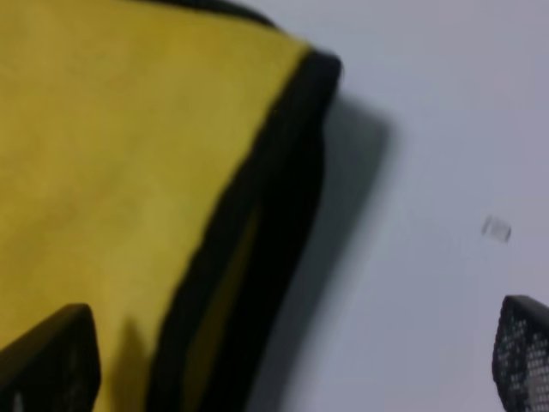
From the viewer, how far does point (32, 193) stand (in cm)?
14.5

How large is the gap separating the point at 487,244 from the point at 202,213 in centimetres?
7.2

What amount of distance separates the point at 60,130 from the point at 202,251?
56mm

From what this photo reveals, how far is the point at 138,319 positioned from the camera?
125mm

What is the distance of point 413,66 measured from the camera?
0.470ft

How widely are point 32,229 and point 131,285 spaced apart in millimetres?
37

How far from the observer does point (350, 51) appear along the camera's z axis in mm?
147

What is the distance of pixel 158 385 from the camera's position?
12.2cm

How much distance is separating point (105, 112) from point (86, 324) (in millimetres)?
62

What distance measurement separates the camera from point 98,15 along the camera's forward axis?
0.149 m

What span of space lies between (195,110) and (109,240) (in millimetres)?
40

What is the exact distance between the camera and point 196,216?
12.7 cm

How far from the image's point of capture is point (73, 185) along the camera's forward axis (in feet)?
0.465

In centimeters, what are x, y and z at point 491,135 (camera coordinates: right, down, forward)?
(5.6, -1.9, 13.8)

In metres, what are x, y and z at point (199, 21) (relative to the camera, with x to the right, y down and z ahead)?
(-0.021, -0.050, 0.142)

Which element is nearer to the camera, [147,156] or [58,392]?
[58,392]

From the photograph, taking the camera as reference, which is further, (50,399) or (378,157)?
(378,157)

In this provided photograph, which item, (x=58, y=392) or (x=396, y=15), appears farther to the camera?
(x=396, y=15)

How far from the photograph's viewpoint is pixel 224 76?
13.5 cm

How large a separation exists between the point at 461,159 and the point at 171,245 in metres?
0.078

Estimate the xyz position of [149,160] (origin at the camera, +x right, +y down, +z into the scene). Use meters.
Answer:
(-0.033, -0.012, 0.135)
